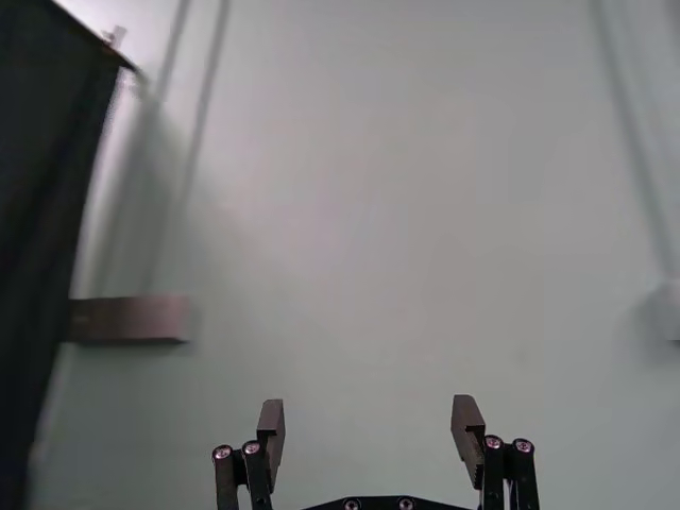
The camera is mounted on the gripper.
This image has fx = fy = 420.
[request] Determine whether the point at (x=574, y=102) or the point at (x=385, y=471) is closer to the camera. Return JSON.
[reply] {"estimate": "point at (x=385, y=471)"}
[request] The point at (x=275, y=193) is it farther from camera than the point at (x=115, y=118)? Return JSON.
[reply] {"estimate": false}
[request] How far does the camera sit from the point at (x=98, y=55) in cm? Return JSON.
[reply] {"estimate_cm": 100}
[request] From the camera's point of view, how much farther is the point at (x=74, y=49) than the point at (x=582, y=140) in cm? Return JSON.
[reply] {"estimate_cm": 17}
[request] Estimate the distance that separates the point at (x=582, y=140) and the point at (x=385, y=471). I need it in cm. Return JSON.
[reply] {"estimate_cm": 68}
